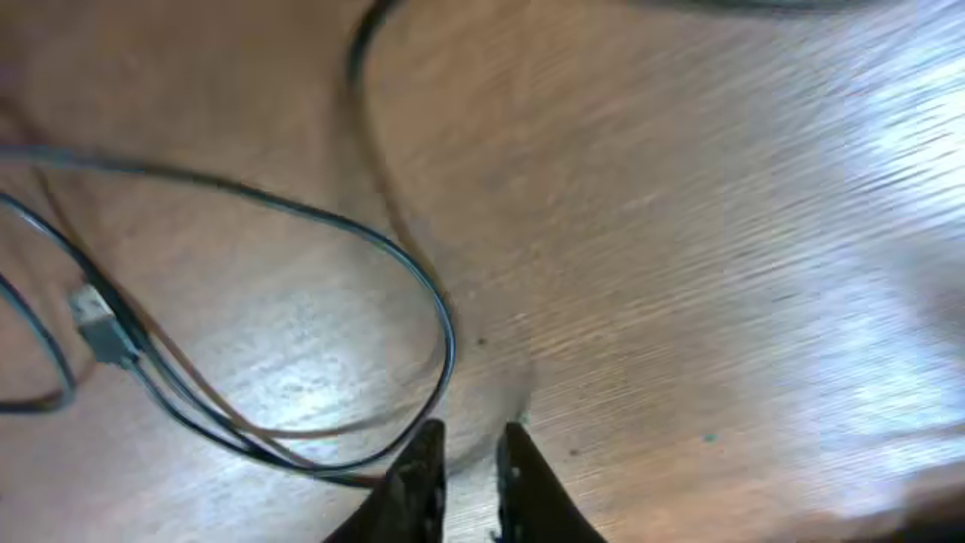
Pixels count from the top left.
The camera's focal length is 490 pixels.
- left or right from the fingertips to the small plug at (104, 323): left
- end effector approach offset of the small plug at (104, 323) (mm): 86
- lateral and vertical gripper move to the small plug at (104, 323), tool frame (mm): 143 left, then 26 down
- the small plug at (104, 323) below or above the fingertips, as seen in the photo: above
